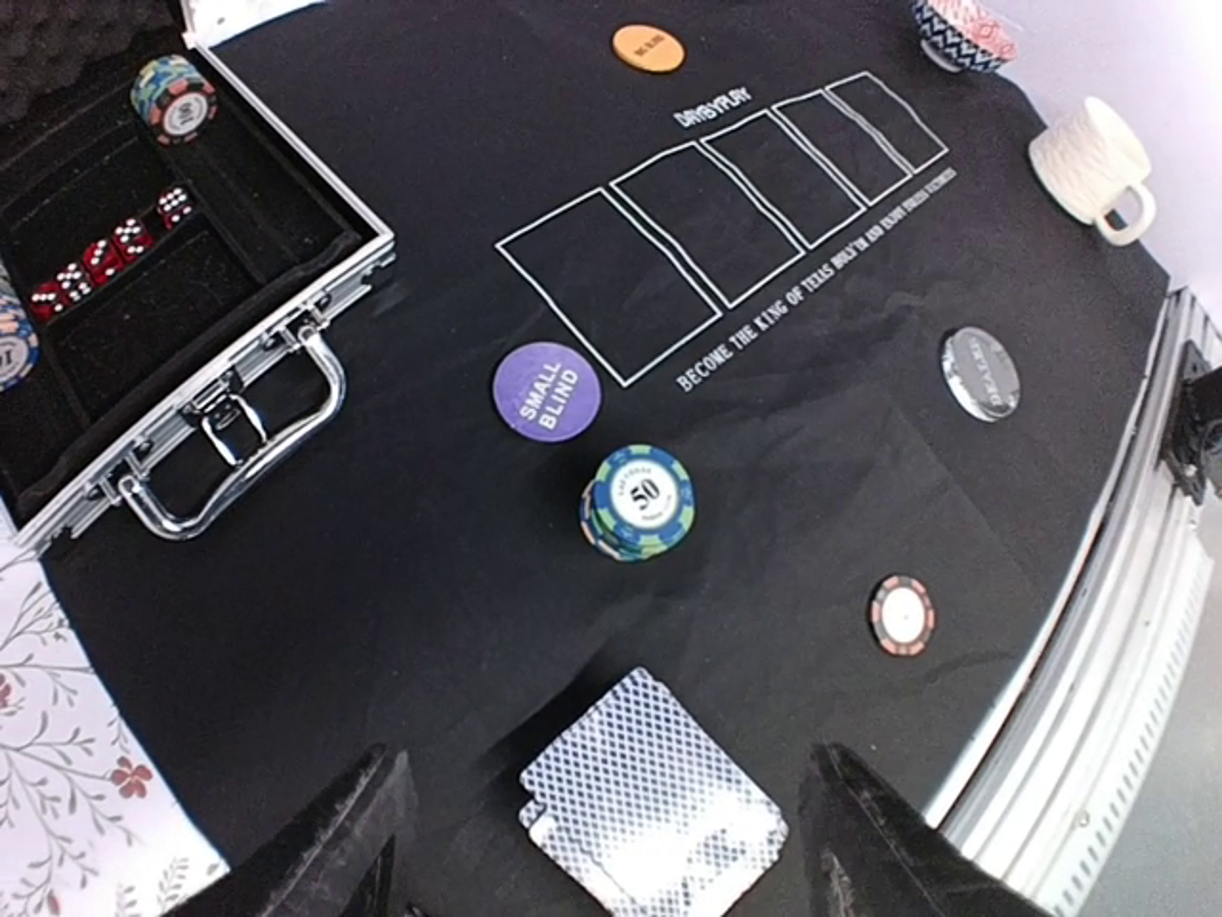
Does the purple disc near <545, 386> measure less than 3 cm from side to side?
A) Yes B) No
B)
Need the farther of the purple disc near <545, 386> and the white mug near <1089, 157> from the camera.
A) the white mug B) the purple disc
A)
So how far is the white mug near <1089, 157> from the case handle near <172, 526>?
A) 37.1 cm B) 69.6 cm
B)
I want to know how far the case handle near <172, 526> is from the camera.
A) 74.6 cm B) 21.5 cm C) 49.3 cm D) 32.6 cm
B)
